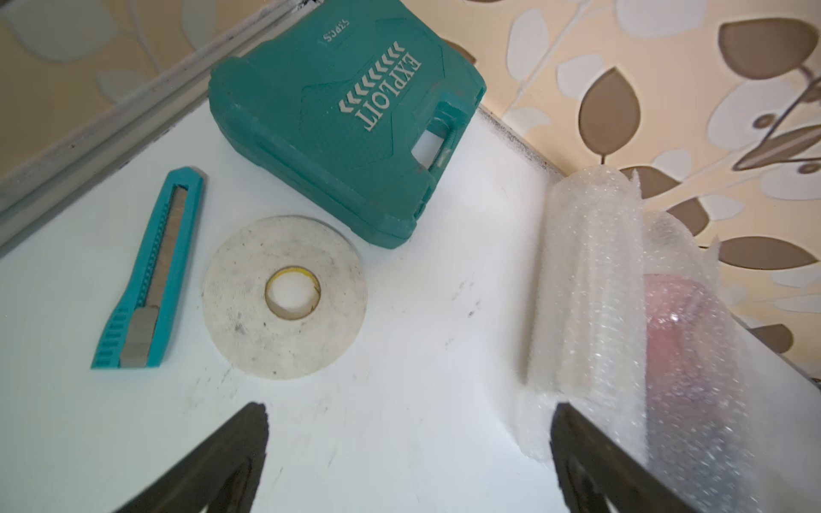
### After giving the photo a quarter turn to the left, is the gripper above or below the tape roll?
above

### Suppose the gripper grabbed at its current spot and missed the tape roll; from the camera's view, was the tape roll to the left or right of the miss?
left

